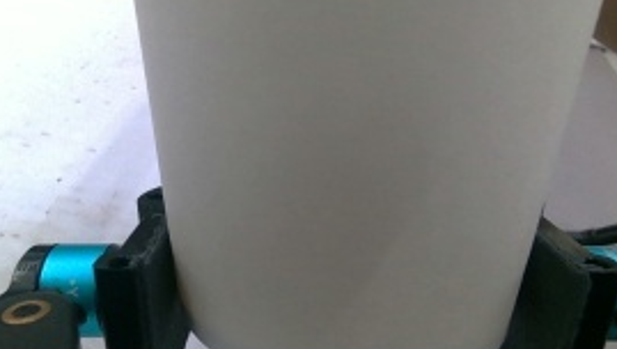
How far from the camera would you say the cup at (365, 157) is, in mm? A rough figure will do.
59 mm.
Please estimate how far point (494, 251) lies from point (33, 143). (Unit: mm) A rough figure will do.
301 mm.
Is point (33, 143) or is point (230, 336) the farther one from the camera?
Point (33, 143).
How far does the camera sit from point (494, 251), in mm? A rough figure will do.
69 mm.
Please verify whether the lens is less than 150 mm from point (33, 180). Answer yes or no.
No.
